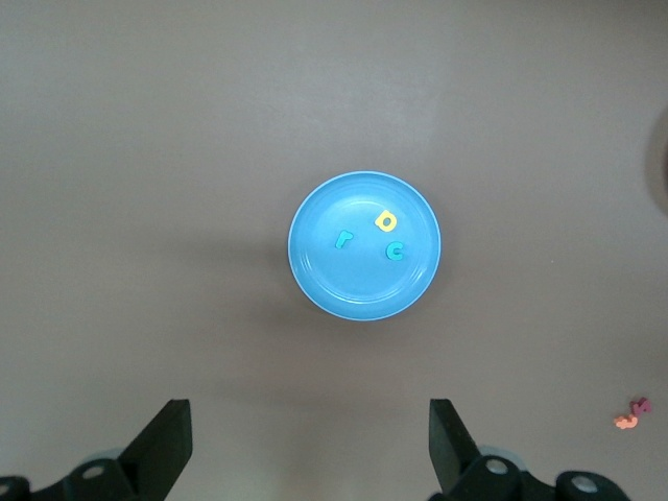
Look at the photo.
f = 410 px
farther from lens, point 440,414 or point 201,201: point 201,201
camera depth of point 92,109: 19.9 inches
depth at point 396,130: 20.3 inches
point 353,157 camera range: 20.6 inches
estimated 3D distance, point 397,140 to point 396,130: 0.5 inches
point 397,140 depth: 20.4 inches
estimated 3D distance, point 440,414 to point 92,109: 22.0 inches
